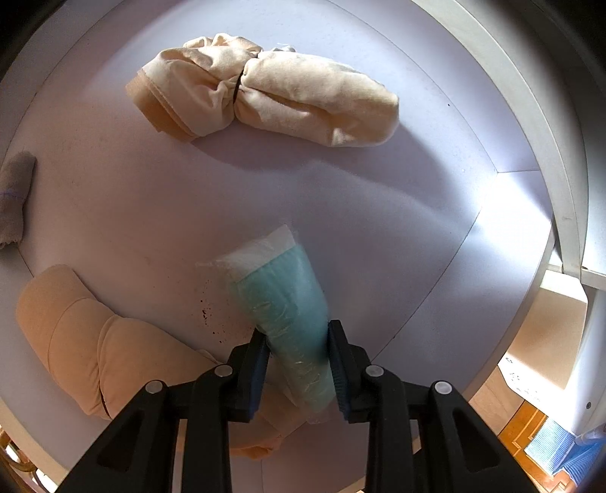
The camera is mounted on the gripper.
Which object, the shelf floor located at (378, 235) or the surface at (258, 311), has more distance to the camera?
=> The shelf floor located at (378, 235).
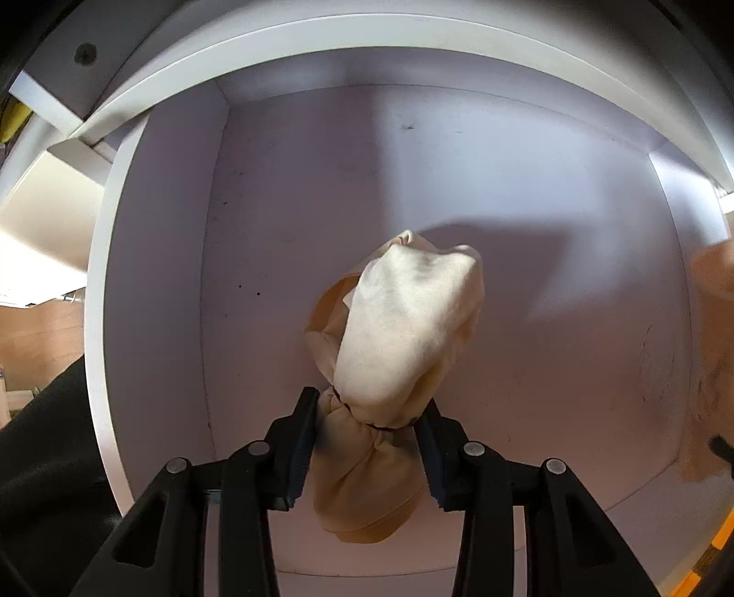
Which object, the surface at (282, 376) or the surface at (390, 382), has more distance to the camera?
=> The surface at (282, 376).
